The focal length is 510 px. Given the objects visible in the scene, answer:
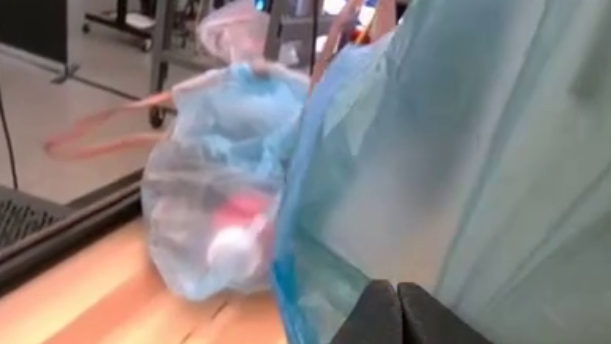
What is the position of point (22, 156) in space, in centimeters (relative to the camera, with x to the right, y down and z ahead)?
(-115.4, -5.8, 223.5)

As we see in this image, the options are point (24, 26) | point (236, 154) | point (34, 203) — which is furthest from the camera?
point (24, 26)

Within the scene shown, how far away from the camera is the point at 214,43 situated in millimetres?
2787

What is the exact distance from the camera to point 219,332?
14.81 inches

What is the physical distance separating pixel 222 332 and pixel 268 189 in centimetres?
12.3

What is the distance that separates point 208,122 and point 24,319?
0.205 m

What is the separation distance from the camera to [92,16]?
441.2 cm

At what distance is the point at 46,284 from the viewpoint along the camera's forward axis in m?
0.388

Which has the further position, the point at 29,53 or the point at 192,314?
the point at 29,53

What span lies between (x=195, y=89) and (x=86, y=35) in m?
4.216

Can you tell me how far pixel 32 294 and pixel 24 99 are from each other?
2.755 m

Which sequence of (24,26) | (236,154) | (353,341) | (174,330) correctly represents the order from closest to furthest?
(353,341)
(174,330)
(236,154)
(24,26)

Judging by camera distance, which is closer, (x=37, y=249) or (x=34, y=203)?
(x=37, y=249)

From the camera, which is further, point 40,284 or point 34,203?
point 34,203

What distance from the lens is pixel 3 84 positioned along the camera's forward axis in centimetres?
290.8

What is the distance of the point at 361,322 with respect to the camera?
8.1cm

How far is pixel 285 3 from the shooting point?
242.1 cm

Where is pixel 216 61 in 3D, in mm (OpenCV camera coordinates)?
(-454, -568, 2790)

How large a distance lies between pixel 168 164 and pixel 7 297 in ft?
0.510

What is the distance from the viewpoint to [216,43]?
277.7 centimetres

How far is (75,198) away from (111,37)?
107.39 inches

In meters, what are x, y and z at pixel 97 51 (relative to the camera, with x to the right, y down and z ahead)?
(-1.471, -0.847, 3.909)

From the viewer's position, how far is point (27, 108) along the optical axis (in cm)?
269.8
